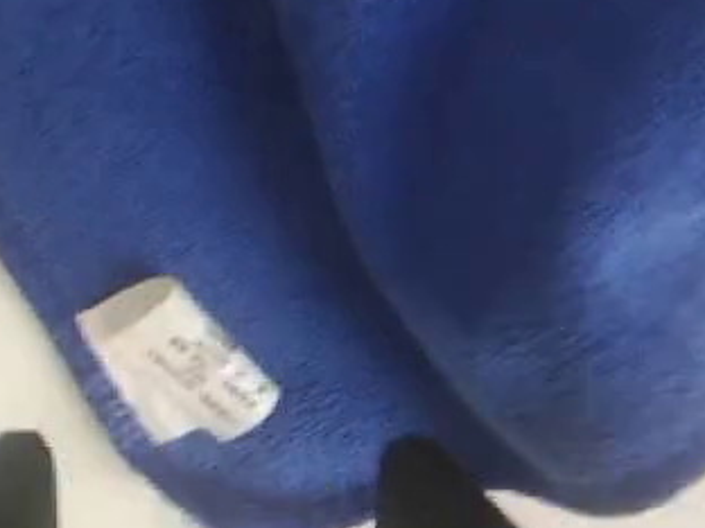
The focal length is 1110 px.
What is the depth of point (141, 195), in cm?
15.7
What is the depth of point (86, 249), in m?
0.160
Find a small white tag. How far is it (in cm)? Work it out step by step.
Position in the image: (177, 371)
Opposite edges: (125, 290), (231, 438)
Span in the image = √((231 − 125)² + (438 − 290)²) = 182 px
Actual span ≈ 2.8 cm
Distance from the camera = focal length × actual span / span in the image = 1110 × 2.8 / 182 = 17.1 cm
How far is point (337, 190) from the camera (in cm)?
14.4
